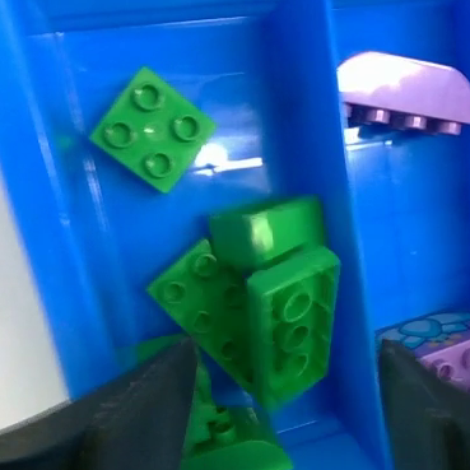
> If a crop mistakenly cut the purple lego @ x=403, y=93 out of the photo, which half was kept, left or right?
left
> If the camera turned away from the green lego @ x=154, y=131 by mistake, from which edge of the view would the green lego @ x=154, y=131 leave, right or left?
left
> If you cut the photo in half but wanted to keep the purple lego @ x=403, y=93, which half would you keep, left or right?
right
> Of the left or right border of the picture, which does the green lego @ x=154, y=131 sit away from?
right
